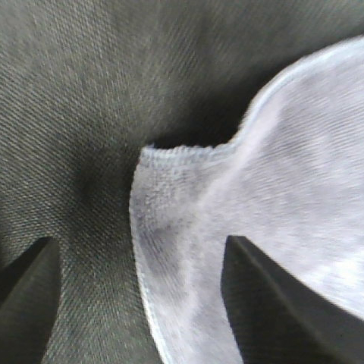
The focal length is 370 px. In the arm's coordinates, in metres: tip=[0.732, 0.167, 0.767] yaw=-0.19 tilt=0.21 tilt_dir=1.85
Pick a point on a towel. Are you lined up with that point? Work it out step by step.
Towel: pixel (202, 220)
Where the gripper would land: (146, 227)
Gap right in the image ≈ 0.022 m
Gap up in the image ≈ 0.005 m
Image right, in the arm's axes = (cos(yaw), sin(yaw)) = (cos(-0.19), sin(-0.19)) = (0.982, -0.189)
Image up, in the arm's axes = (-sin(yaw), cos(yaw)) = (0.189, 0.982)
Move = gap right × image right + gap up × image up = 0.022 × (0.982, -0.189) + 0.005 × (0.189, 0.982) = (0.023, 0.001) m
Target = tip + move = (0.732, 0.167) + (0.023, 0.001) = (0.755, 0.168) m
Length of the move = √(0.023² + 0.001²) = 0.023 m
Lined up (within 0.02 m)? 0.023 ≥ 0.02, so no
